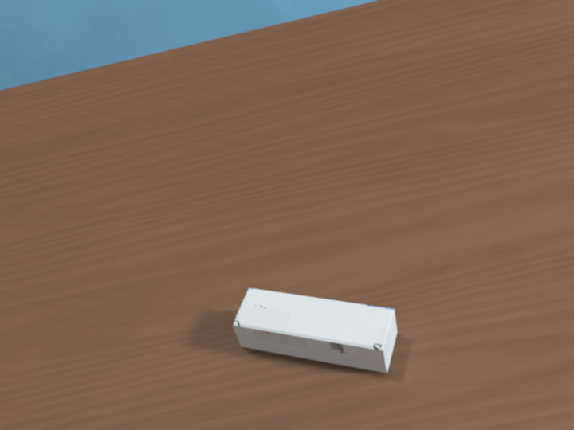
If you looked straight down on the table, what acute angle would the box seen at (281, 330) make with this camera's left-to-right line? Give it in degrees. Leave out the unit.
19
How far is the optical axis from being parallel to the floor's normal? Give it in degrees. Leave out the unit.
47
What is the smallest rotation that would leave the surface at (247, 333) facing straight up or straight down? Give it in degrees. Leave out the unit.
90
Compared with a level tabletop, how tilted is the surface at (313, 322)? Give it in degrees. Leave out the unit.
0
